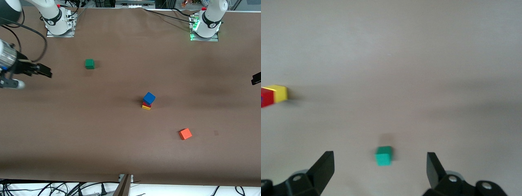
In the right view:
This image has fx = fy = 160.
The surface at 508,115 is at a depth of 50 cm.
Looking through the camera, the surface at 366,7 is about 47 cm away.
The z-distance from the camera to the green cube at 384,156 is 56 cm.
